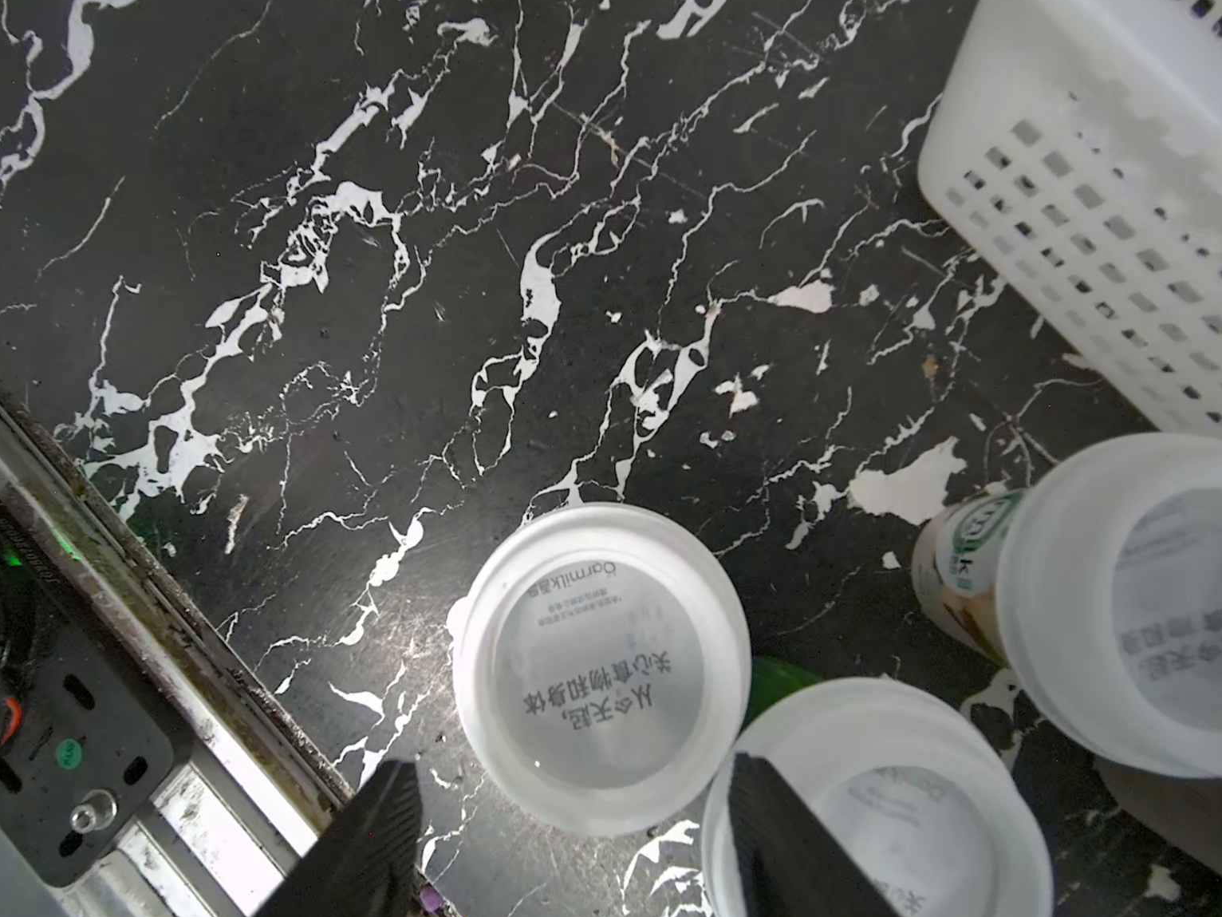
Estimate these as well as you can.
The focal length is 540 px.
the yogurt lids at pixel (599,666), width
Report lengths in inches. 2.8 inches
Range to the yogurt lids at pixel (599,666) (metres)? 0.131 metres
